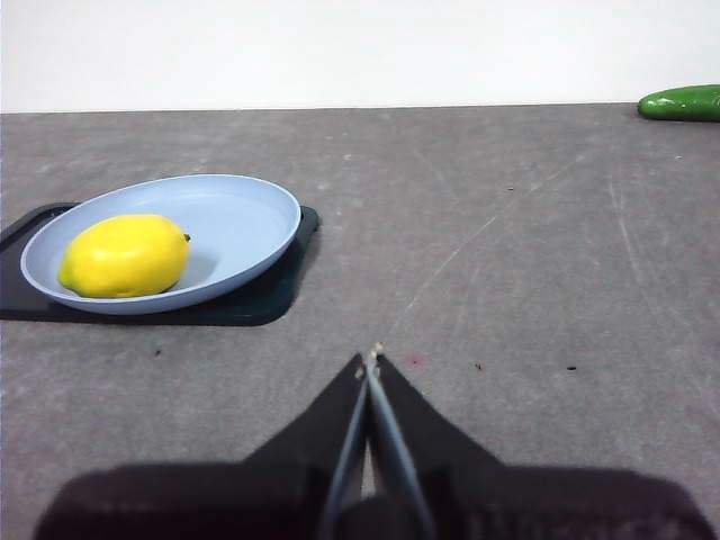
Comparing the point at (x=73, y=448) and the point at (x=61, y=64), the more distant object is the point at (x=61, y=64).
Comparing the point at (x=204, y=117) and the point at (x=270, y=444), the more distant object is the point at (x=204, y=117).
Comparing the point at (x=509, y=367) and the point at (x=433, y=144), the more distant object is the point at (x=433, y=144).
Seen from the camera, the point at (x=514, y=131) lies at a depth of 0.622 m.
